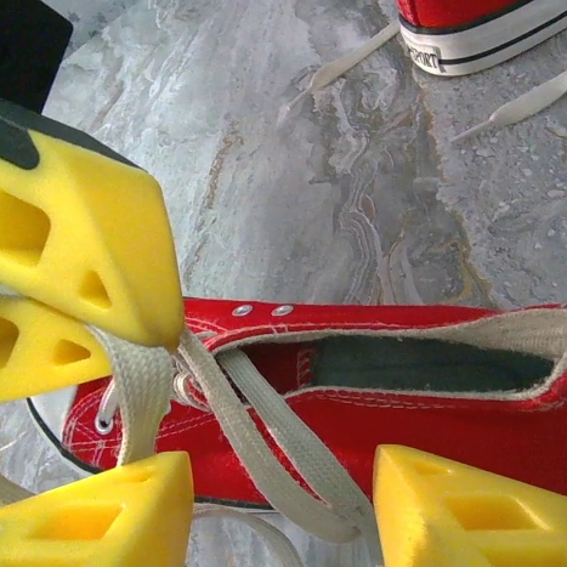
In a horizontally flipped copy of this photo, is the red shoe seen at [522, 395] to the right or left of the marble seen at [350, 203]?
Left.

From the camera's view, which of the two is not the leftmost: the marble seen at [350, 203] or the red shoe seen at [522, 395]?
The red shoe.

